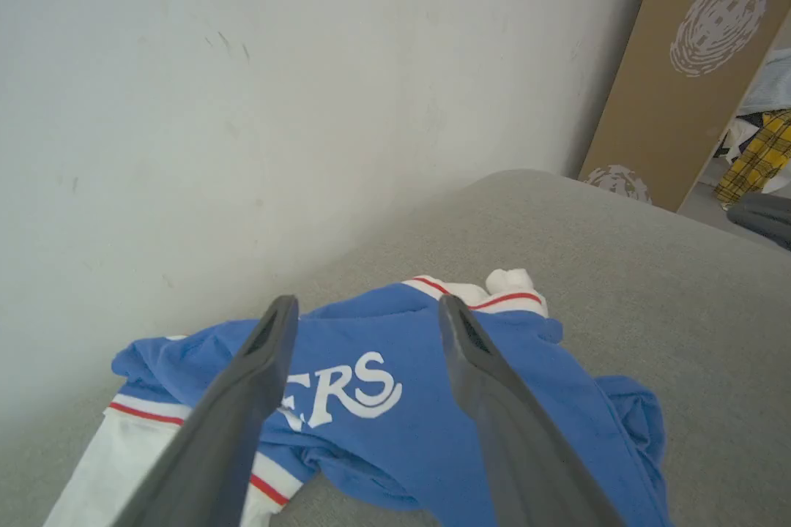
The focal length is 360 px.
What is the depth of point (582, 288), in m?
0.342
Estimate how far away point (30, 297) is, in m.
0.310
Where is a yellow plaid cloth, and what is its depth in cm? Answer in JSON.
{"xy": [770, 149], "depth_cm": 100.5}
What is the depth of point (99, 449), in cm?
23.1
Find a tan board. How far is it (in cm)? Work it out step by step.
Position in the image: (677, 94)
Endpoints: (620, 65), (736, 107)
Apparent size = √((736 − 620)² + (107 − 65)²) = 123 px
Real size ≈ 24.1 cm
Distance = focal length × real size ÷ apparent size = 360 × 24.1 ÷ 123 = 70.5 cm
